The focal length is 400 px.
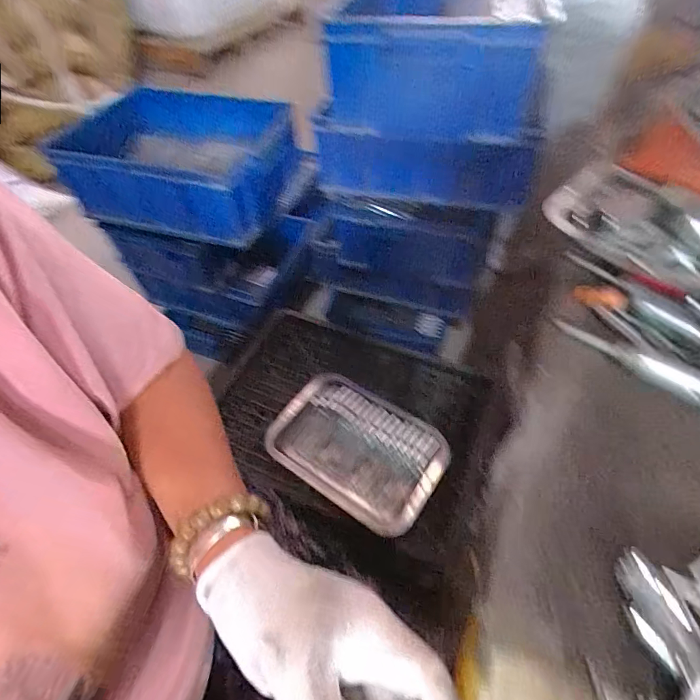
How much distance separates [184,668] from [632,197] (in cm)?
58.2

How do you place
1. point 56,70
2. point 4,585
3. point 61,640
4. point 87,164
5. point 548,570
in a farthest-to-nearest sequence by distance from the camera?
point 56,70 → point 87,164 → point 548,570 → point 61,640 → point 4,585

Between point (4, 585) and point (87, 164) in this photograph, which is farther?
point (87, 164)

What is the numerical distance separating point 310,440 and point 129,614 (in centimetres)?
41.6

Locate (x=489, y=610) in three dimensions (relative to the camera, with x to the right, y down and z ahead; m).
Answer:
(0.087, 0.162, 0.251)

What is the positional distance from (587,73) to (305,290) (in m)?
0.815

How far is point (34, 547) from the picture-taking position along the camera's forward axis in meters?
0.204

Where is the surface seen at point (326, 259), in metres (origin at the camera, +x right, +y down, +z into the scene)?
(-0.058, -0.225, 1.005)

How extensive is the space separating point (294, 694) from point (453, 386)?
58.5 centimetres

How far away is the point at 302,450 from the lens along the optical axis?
662 mm

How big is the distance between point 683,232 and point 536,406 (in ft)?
0.687

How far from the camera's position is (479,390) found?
0.706 metres

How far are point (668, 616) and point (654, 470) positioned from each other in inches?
3.98

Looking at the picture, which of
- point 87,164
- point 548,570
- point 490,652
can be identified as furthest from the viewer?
point 87,164

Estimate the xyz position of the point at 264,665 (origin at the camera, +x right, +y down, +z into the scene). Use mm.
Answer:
(-42, 155, 198)

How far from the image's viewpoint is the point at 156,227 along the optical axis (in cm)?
79.7

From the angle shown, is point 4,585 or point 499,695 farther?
point 499,695

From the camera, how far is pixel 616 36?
79.5cm

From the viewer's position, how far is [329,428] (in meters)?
0.685

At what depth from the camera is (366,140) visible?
0.713m

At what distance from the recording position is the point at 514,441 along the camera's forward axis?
0.303 metres

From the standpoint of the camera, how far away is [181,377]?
1.102 feet
